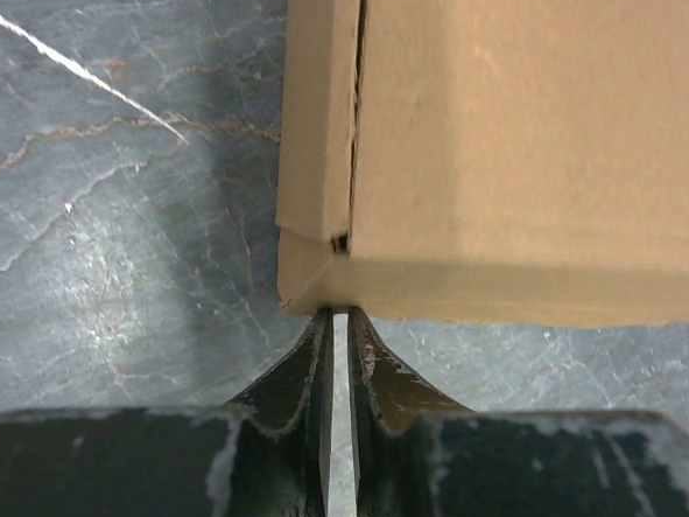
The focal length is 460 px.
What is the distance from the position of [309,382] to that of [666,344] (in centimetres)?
21.1

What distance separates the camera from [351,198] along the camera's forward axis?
0.094m

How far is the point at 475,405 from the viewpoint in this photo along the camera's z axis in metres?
0.188

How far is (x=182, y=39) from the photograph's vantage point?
0.135 meters

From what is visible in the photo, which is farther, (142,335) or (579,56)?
(142,335)

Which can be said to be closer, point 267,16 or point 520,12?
point 520,12

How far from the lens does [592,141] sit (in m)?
0.101

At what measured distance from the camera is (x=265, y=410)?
0.074 m

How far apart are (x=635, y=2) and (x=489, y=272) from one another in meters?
0.069

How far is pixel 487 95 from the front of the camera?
0.096 m

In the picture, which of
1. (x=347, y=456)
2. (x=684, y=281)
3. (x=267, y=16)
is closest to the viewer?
(x=684, y=281)

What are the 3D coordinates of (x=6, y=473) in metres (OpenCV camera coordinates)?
(-0.024, 0.015, 0.031)

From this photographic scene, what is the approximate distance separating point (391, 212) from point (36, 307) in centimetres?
11.0

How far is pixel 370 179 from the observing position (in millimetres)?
93

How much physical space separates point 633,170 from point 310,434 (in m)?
0.091

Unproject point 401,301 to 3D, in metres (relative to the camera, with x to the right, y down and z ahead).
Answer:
(0.017, 0.013, 0.139)

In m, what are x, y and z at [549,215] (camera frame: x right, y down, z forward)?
(0.045, -0.009, 0.100)

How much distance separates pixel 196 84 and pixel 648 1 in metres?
0.120

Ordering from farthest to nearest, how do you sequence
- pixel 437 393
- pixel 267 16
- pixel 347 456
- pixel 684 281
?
1. pixel 347 456
2. pixel 267 16
3. pixel 684 281
4. pixel 437 393

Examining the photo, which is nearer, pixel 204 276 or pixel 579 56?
pixel 579 56

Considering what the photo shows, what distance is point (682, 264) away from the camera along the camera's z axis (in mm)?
106

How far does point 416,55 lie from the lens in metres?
0.092

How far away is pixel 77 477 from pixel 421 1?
0.097 meters
